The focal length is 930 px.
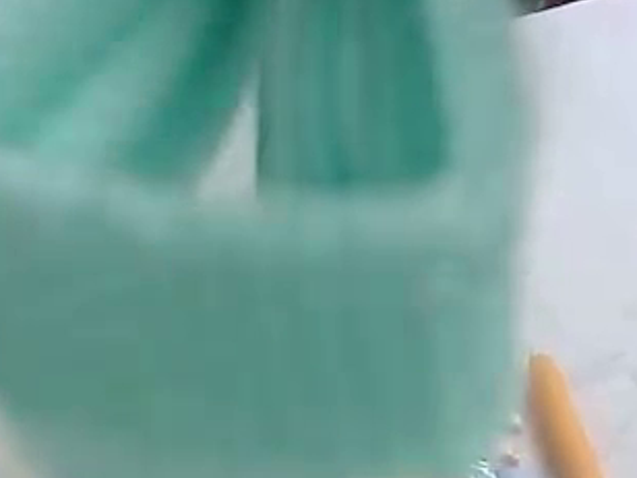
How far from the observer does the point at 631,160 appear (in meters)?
0.417

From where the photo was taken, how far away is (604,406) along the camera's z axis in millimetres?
303

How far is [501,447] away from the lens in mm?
284

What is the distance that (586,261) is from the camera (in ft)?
1.194

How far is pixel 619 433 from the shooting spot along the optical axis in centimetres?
29.4

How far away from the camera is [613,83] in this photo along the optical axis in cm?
47.3

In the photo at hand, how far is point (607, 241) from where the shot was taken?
1.223 feet

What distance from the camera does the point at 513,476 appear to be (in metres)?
0.279

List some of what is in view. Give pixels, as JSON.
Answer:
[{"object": "pouch", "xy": [203, 363]}]
